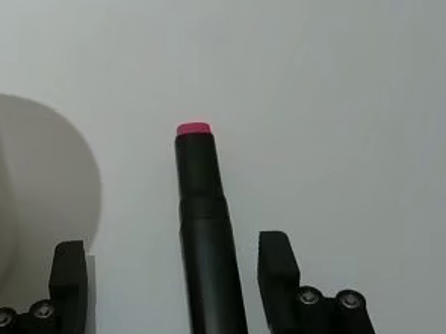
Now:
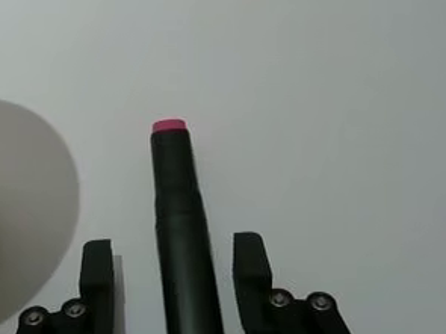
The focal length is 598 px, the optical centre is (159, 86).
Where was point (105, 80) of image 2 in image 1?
[126, 81]
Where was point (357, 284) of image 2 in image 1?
[378, 294]
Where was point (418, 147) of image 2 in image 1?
[439, 157]
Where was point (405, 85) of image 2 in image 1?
[427, 94]
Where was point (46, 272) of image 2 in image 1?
hidden
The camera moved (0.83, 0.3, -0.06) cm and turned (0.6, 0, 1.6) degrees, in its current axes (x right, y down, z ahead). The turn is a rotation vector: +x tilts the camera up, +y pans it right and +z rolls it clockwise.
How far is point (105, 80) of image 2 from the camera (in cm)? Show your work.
Match in image 1: (126, 81)
Lens distortion: small
Without the rotation = (126, 81) rotated by (-0.6, 0, -1.6) degrees = (126, 88)
Shift in x = 126 − 105 = 21 px
Pixels from centre = 126 − 159 = -33 px
Depth = (focal length × move right − pixels from centre × move ahead) ÷ shift = (598 × 0.83 − (-33) × (-0.06)) ÷ 21 = (496.34 − 1.98) ÷ 21 = 494.36 ÷ 21 = 23.5 cm
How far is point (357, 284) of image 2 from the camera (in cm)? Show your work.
Match in image 1: (378, 294)
Lens distortion: small
Without the rotation = (378, 294) rotated by (-0.6, 0, -1.6) degrees = (385, 295)
Shift in x = 385 − 357 = 28 px
Pixels from centre = 385 − 159 = 226 px
Depth = (focal length × move right − pixels from centre × move ahead) ÷ shift = (598 × 0.83 − 226 × (-0.06)) ÷ 28 = (496.34 − (-13.56)) ÷ 28 = 509.9 ÷ 28 = 18.2 cm
